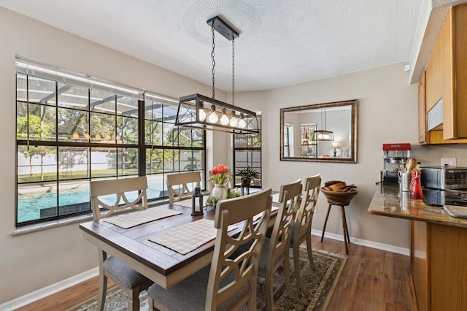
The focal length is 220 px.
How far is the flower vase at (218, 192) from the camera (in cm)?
208.9
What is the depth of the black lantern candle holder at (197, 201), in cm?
189.5
